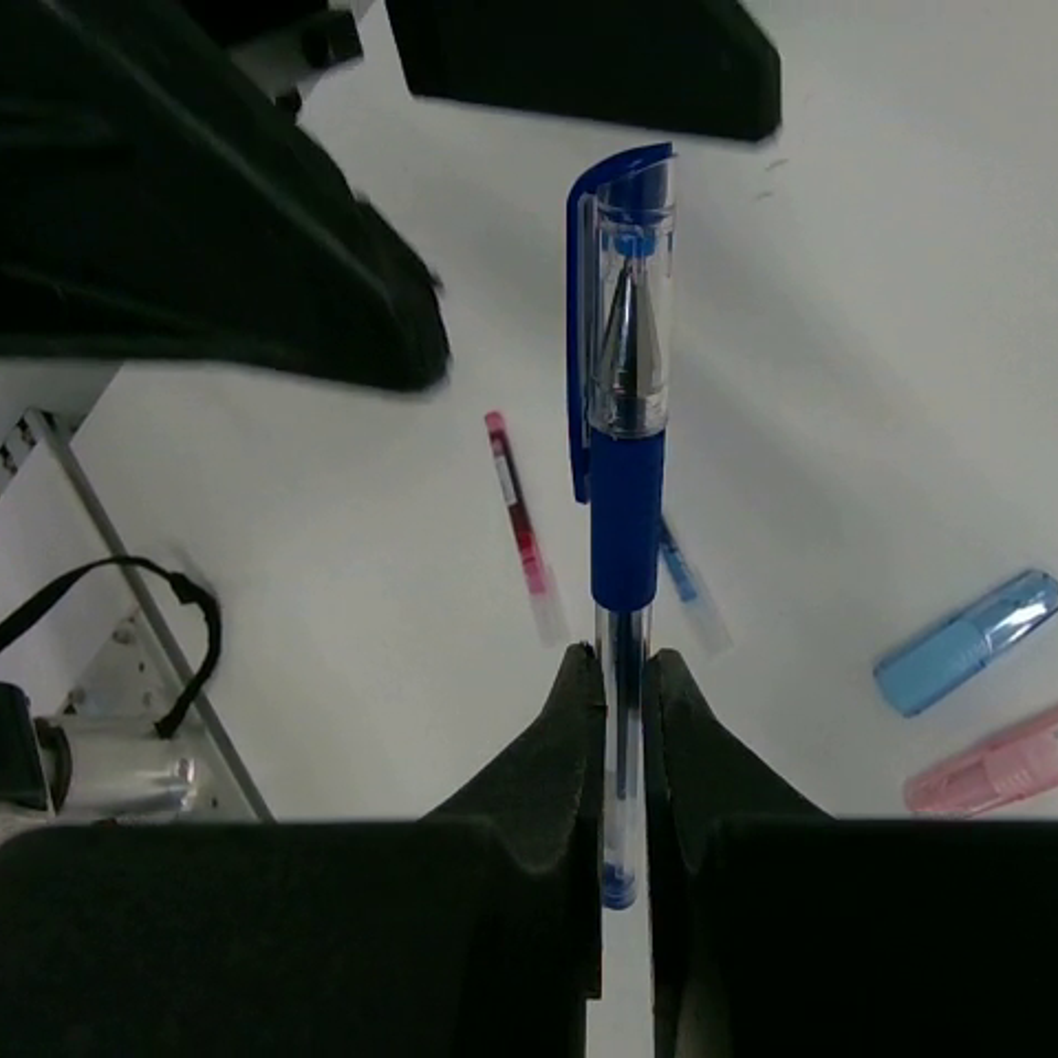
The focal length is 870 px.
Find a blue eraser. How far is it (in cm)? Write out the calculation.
Location: (933, 662)
Opposite edges: (884, 696), (1056, 581)
Apparent span = sqrt((1056 - 884)^2 + (696 - 581)^2) = 207 px
Real span ≈ 8.5 cm
Distance from the camera = focal length * real span / apparent span = 870 * 8.5 / 207 = 35.7 cm
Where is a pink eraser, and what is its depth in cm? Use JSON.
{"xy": [1056, 748], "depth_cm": 34.2}
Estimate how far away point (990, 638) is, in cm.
36.1
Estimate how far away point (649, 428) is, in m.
0.115
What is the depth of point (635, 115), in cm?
13.4
